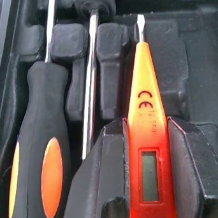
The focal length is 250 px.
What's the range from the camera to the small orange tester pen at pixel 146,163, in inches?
3.4 inches.
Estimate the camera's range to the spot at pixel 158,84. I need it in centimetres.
11.1 centimetres.
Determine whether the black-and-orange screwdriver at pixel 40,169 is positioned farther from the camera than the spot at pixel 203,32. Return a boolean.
False
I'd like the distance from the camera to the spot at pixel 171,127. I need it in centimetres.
9.0 centimetres.
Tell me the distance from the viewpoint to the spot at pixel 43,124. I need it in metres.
0.110 metres.
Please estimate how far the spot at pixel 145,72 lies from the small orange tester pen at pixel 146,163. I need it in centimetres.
3.7 centimetres.
